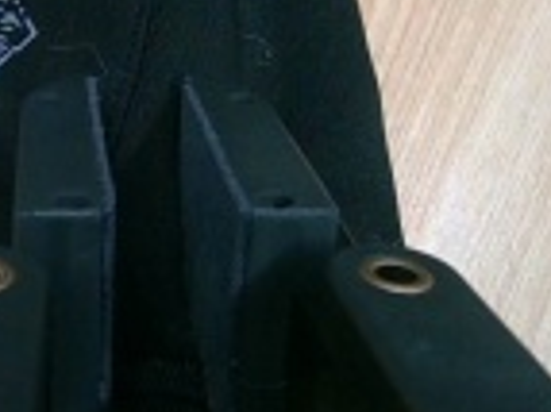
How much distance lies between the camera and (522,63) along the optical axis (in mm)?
199

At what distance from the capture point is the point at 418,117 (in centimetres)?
18.3

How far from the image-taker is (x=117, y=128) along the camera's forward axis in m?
0.114

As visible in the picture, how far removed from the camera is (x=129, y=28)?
119 millimetres

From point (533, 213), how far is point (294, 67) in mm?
73

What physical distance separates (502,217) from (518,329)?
0.074 ft

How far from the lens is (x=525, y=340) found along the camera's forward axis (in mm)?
174

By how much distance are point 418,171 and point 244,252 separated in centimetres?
9.9

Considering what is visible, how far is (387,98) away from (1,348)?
5.13 inches

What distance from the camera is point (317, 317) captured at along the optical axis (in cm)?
8.1

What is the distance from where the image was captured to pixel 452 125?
186 millimetres

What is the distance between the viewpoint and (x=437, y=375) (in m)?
0.069

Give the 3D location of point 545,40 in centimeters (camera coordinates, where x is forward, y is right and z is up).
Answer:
(20.4, 5.9, 3.8)

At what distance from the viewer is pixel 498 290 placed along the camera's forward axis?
0.176 m

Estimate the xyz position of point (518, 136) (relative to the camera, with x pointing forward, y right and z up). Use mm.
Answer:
(191, 49, 15)

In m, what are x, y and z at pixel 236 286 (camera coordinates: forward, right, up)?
(0.087, -0.004, -0.008)

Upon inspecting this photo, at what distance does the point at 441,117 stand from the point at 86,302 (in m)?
0.120
